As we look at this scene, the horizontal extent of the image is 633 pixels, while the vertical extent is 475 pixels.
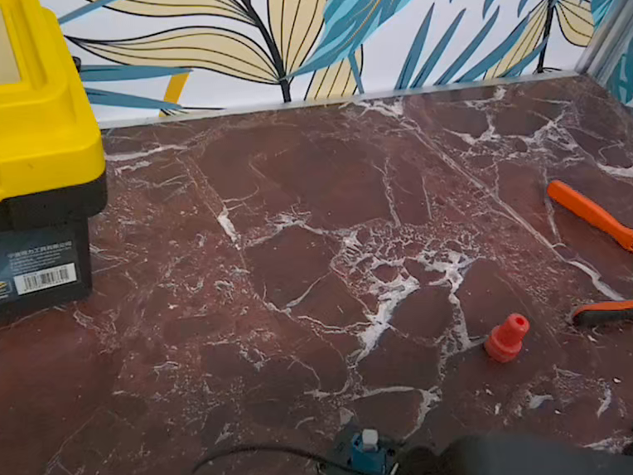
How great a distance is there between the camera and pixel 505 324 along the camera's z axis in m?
0.476

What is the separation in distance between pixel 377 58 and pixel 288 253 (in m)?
0.342

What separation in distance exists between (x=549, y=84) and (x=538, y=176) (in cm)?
24.0

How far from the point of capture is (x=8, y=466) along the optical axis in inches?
13.42

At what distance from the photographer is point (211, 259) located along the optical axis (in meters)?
0.493

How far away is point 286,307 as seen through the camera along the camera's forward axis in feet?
1.566

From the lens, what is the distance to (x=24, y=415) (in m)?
0.364

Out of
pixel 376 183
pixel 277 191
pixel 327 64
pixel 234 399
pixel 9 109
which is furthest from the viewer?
pixel 327 64

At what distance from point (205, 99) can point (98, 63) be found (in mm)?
133

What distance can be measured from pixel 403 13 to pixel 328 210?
0.297 meters

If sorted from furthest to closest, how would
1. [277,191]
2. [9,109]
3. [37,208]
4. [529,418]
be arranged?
[277,191] → [529,418] → [37,208] → [9,109]

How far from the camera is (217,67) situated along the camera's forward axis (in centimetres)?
64.2

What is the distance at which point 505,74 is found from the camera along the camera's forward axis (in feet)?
2.904

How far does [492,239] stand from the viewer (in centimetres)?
59.7

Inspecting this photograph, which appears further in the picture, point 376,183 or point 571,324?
point 376,183

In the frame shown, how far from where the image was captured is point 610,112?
84.1cm

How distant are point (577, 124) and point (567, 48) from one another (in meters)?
0.179

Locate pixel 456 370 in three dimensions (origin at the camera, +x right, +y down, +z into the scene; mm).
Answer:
(113, 104, 474)

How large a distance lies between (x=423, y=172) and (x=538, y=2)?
1.147 feet

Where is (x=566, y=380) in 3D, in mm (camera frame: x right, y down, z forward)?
(209, 115, 494)

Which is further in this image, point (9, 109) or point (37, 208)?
point (37, 208)

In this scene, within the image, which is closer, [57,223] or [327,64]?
[57,223]

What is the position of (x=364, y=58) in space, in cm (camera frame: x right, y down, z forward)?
(5.9, -21.7, 73.6)
